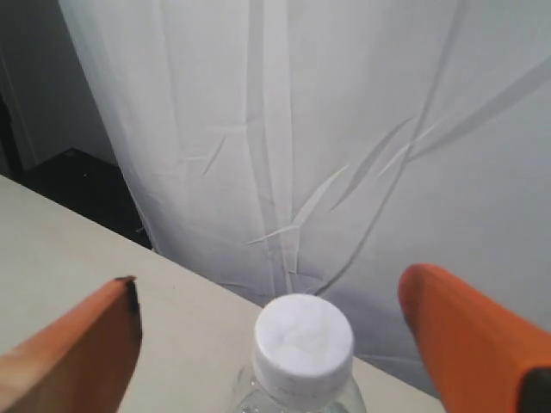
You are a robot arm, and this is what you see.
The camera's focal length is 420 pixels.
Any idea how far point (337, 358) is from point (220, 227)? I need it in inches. About 16 inches.
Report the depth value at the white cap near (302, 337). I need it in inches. About 6 inches.
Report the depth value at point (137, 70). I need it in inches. About 20 inches.
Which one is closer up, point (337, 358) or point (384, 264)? Point (337, 358).
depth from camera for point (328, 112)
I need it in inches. About 15 inches.
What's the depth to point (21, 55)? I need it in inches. About 46 inches.
